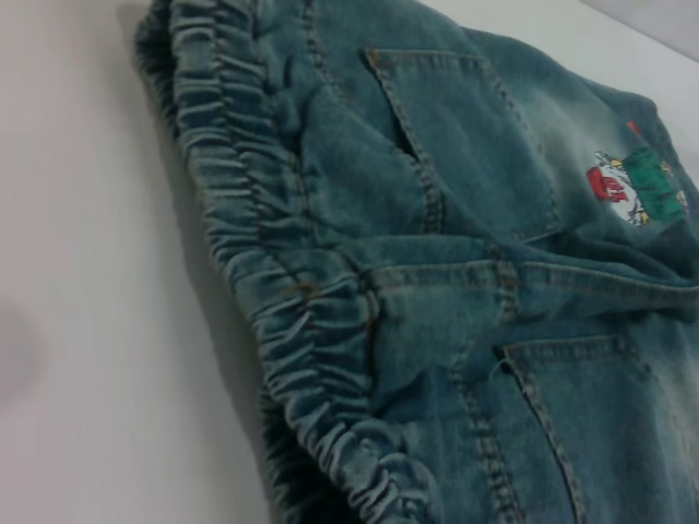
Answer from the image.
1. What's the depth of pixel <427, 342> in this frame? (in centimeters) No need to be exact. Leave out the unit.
24
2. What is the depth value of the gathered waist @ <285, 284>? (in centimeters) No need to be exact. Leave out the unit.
22
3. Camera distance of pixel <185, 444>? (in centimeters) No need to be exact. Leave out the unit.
20
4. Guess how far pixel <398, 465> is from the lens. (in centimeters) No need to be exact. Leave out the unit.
22
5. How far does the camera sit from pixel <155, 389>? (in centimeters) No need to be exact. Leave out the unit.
20
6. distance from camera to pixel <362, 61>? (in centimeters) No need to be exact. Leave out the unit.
33
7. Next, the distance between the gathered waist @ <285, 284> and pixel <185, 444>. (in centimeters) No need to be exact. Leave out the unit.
6
